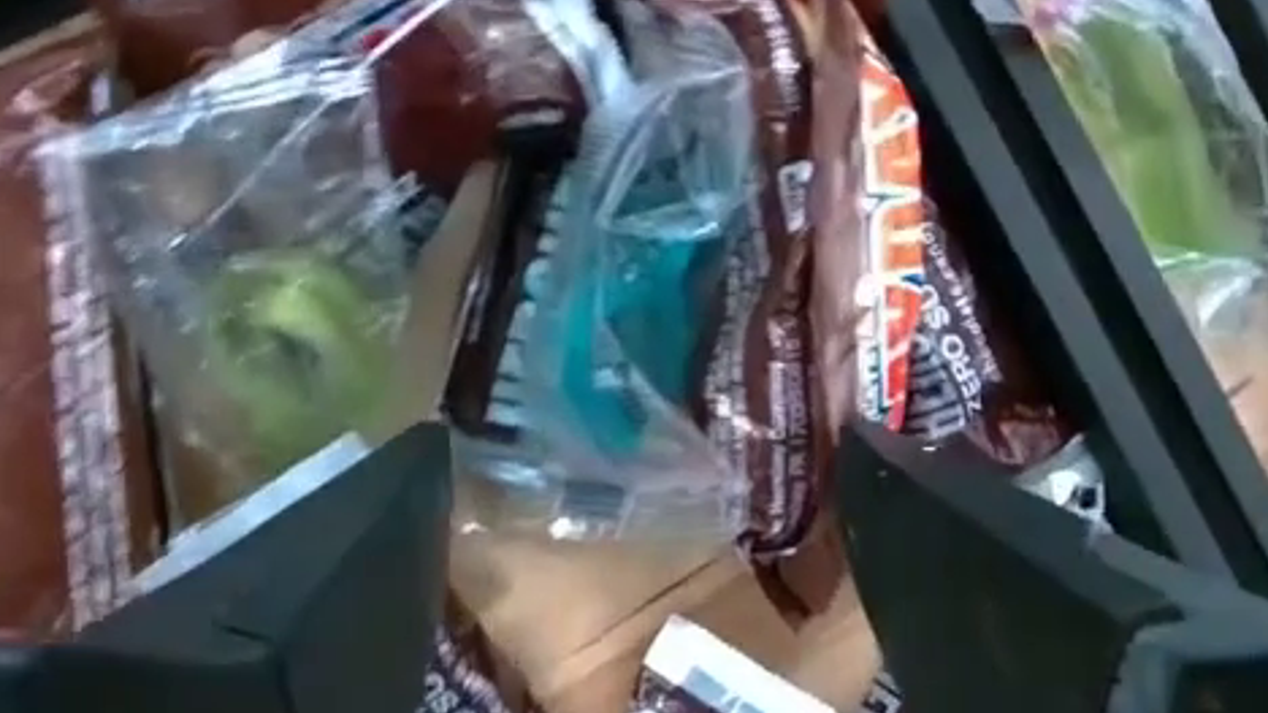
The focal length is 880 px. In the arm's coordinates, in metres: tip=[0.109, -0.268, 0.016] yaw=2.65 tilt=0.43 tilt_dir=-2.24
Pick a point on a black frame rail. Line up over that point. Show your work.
Black frame rail: at (1193, 497)
Spot straight below the gripper: (649, 448)
Offset right in the image ~ 0.084 m
Offset up in the image ~ -0.009 m
Image right, in the arm's axes = (cos(yaw), sin(yaw)) = (cos(2.65), sin(2.65)) = (-0.882, 0.472)
Image up, in the arm's axes = (-sin(yaw), cos(yaw)) = (-0.472, -0.882)
Move = offset right * image right + offset up * image up = 0.084 * (-0.882, 0.472) + (-0.009) * (-0.472, -0.882) = (-0.070, 0.048) m
Target = tip + move = (0.109, -0.268) + (-0.070, 0.048) = (0.039, -0.220) m
Distance to move = sqrt((-0.070)**2 + 0.048**2) = 0.085 m
Lined up before the move (within 0.02 m)? 0.085 >= 0.02, so no
